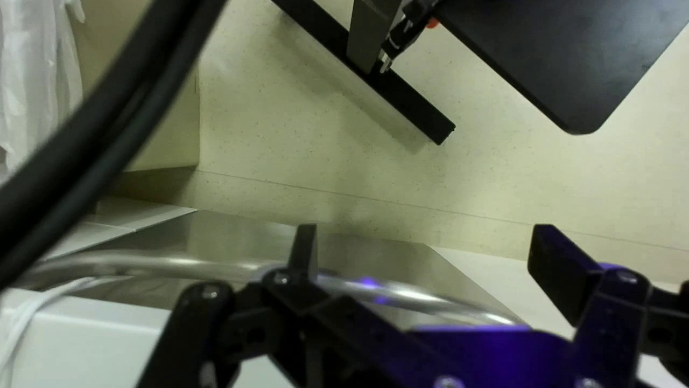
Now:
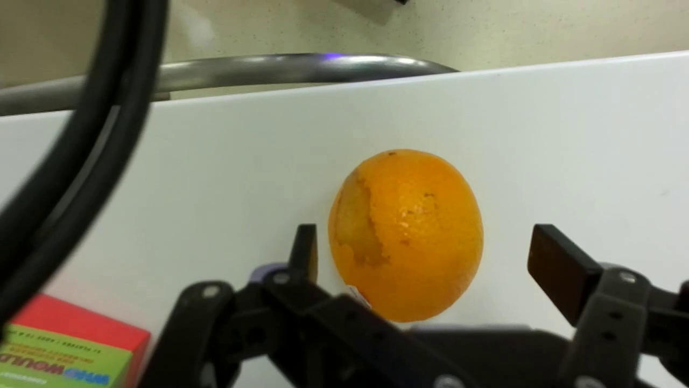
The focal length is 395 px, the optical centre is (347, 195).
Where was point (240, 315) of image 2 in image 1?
on the gripper
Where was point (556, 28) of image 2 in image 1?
[559, 195]
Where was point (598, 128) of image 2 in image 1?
out of view
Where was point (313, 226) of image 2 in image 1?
on the gripper
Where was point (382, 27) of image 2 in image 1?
[412, 155]
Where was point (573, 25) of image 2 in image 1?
[573, 197]
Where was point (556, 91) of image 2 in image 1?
out of view
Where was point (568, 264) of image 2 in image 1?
on the gripper
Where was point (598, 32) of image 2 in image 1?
[592, 208]
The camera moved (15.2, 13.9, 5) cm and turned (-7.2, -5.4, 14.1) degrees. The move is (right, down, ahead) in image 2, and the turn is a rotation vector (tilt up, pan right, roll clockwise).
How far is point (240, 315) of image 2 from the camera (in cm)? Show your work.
Same point in image 1: it moves with the camera, so can't triangulate
Depth ≈ 11.0 cm
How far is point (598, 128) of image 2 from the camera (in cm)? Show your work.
Same point in image 1: out of view, so can't triangulate
Depth ≈ 25.4 cm
